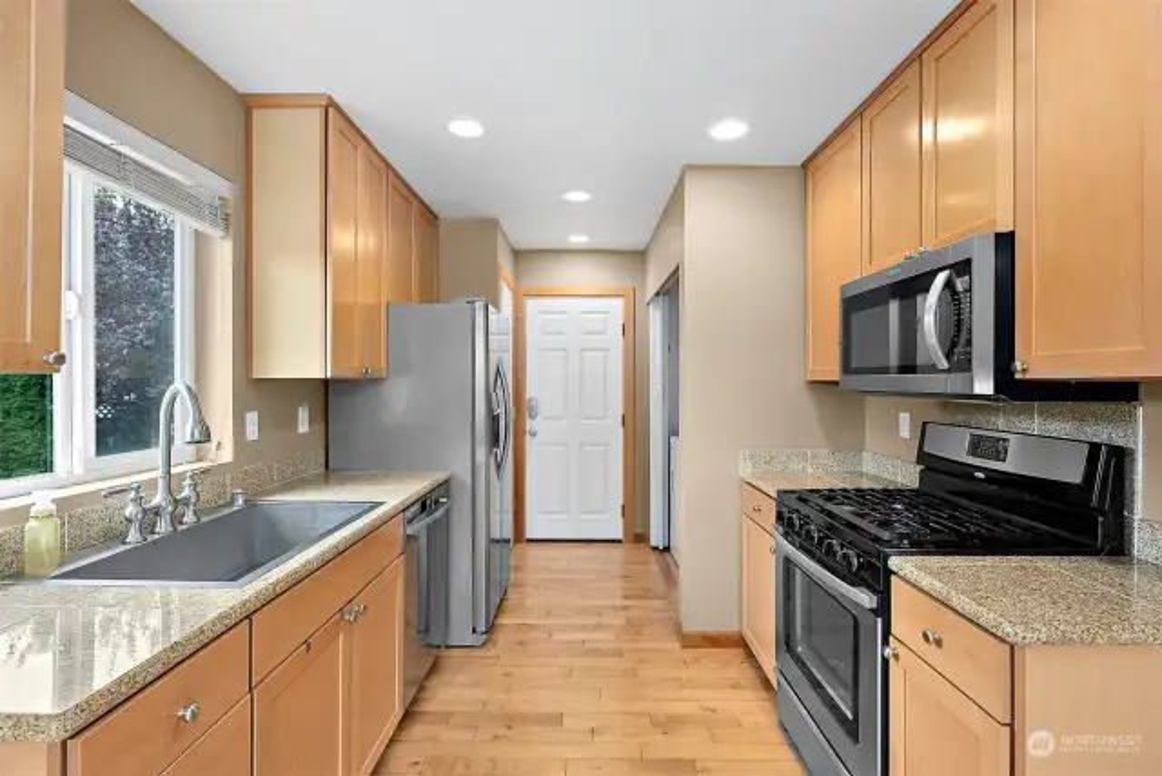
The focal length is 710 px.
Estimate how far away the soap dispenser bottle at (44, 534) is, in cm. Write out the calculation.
Endpoints: (42, 491), (41, 576)
True size ~ 19.0 cm
Size in pixels = sqrt((42 - 41)**2 + (576 - 491)**2) = 85 px
Distance = focal length * true size / size in pixels = 710 * 19.0 / 85 = 158.7 cm
